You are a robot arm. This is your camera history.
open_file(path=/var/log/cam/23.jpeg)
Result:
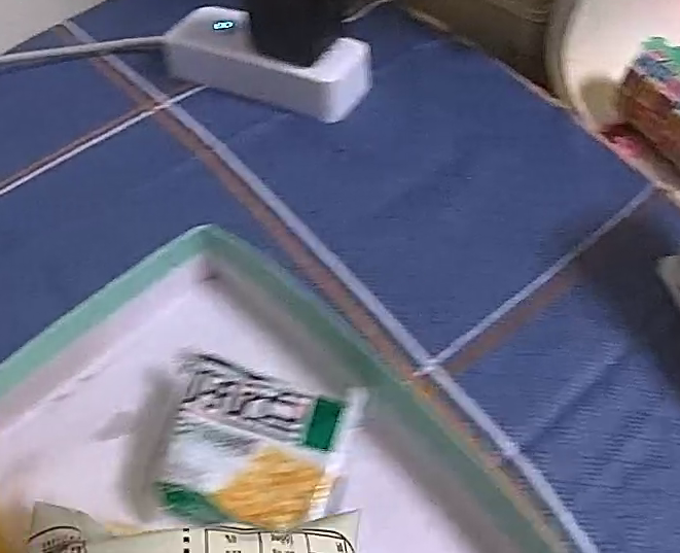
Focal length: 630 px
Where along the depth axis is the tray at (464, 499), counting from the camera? 7.8 inches
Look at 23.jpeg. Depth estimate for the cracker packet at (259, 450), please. 7.4 inches
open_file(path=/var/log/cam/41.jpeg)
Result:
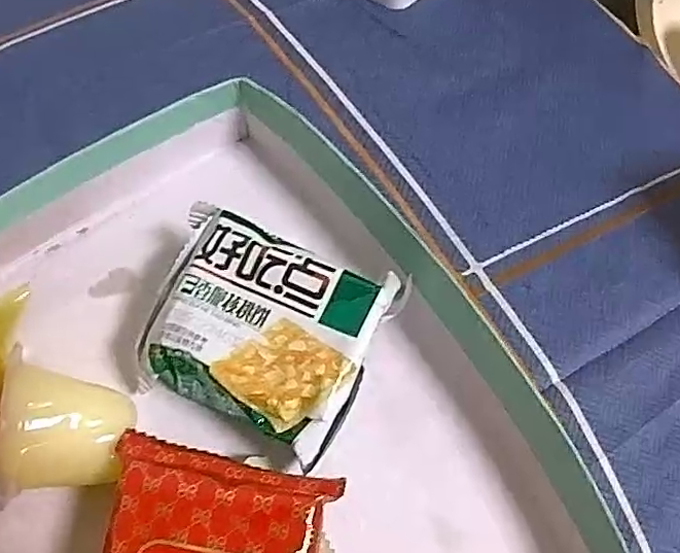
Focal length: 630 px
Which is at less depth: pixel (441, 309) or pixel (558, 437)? pixel (558, 437)
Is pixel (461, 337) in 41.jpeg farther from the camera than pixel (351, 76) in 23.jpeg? no
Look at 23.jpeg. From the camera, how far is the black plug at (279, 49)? 12.5 inches
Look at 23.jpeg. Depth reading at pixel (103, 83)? 14.4 inches
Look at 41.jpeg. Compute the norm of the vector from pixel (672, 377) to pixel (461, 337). 3.5 inches
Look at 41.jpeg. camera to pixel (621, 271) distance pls 9.0 inches
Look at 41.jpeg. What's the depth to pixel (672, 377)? 8.2 inches
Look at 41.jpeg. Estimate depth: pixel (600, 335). 8.4 inches
